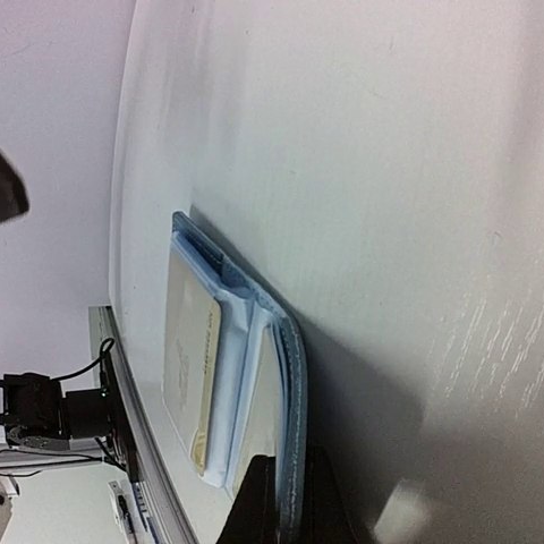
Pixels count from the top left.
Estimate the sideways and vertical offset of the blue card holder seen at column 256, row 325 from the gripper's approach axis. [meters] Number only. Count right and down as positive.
[-0.006, -0.025]
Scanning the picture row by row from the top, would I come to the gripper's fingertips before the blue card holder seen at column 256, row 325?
No
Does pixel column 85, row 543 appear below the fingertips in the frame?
Yes
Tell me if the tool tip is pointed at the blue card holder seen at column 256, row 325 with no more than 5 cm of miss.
Yes
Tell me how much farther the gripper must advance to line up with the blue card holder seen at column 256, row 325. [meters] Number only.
0.033
